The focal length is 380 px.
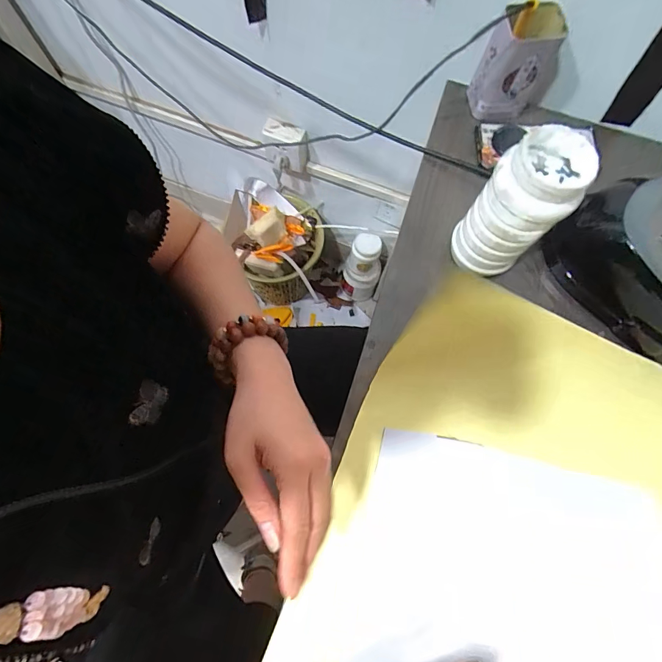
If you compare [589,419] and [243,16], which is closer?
[589,419]

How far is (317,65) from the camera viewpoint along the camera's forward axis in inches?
28.23

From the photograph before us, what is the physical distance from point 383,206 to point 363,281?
0.248 meters

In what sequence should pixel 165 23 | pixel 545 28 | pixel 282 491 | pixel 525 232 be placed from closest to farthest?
pixel 282 491, pixel 525 232, pixel 545 28, pixel 165 23

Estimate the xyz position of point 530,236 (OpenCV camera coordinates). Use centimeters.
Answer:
(19.1, -9.0, 36.6)

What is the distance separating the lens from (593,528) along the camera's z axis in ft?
1.283

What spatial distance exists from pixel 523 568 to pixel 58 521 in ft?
1.617

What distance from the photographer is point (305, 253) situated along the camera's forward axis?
1.029 m

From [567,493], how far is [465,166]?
406 millimetres

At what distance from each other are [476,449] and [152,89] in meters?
0.959

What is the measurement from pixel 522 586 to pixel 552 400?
0.194m

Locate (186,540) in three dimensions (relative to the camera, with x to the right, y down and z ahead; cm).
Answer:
(-16.6, 24.1, 43.9)

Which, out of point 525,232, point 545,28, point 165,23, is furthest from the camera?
point 165,23

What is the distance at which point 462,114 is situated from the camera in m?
0.528

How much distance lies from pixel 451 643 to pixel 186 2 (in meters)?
1.047

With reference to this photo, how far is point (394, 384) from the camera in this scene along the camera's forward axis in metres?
0.415

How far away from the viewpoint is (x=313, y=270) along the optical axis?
1232 mm

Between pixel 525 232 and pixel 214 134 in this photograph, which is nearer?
pixel 525 232

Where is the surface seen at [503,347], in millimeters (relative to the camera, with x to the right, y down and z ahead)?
(184, 17, 407)

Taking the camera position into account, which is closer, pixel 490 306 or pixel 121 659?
pixel 490 306

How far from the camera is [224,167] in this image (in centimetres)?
95.1

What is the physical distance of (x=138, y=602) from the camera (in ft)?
1.581

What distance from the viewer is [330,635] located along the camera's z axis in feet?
1.226
